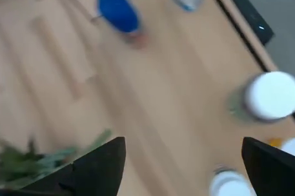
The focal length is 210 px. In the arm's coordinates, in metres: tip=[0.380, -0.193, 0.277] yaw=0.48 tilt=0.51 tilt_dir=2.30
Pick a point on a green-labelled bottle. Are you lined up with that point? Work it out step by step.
Green-labelled bottle: at (273, 94)
Where the gripper would land: (193, 141)
Offset right in the picture ≈ 0.087 m
Offset up in the picture ≈ 0.050 m
Picture right, in the arm's axes = (cos(yaw), sin(yaw)) = (cos(0.48), sin(0.48)) = (0.887, 0.462)
Picture up, in the arm's axes = (-sin(yaw), cos(yaw)) = (-0.462, 0.887)
Move = offset right × picture right + offset up × picture up = 0.087 × (0.887, 0.462) + 0.050 × (-0.462, 0.887) = (0.054, 0.085) m
New position = tip + move = (0.380, -0.193) + (0.054, 0.085) = (0.434, -0.108) m
Length of the move = √(0.054² + 0.085²) = 0.101 m
Lined up (within 0.02 m)? 0.101 ≥ 0.02, so no
